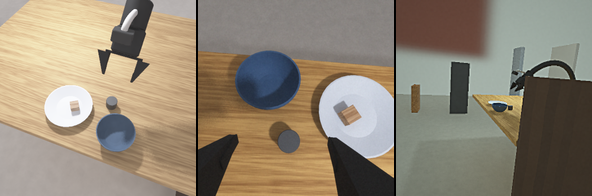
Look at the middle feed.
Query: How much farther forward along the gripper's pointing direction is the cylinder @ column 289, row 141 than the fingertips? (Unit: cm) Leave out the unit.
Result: 8.4
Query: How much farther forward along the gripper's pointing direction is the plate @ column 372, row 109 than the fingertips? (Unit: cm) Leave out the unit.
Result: 15.7
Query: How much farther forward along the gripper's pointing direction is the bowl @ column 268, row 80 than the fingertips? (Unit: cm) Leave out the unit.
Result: 18.7
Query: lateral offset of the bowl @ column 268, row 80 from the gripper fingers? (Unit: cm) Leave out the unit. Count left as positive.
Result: 5.2
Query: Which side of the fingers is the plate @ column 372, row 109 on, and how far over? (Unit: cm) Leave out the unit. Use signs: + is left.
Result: -16.4
